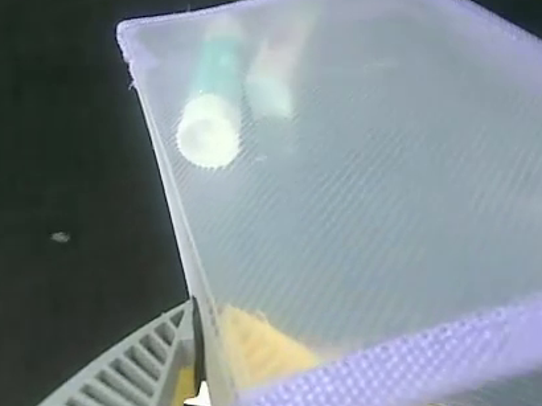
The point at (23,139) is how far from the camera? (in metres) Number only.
0.27
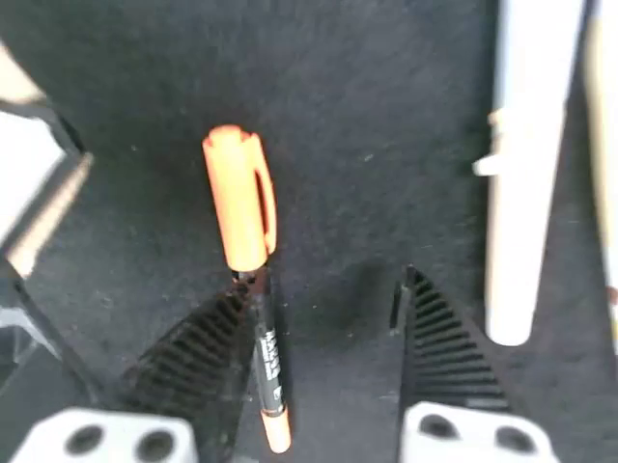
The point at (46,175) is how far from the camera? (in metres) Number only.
0.13
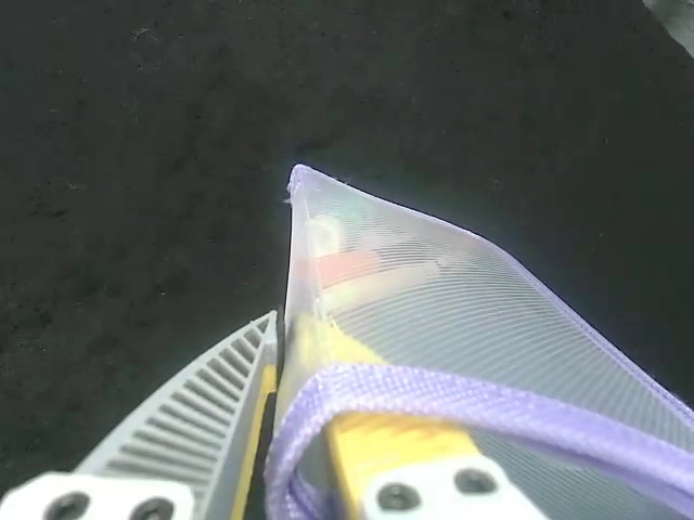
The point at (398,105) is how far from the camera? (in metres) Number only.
0.30
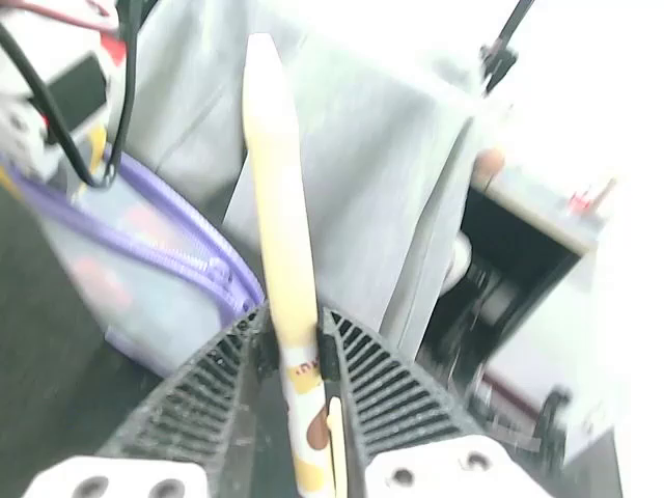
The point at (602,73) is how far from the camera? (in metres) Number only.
1.48
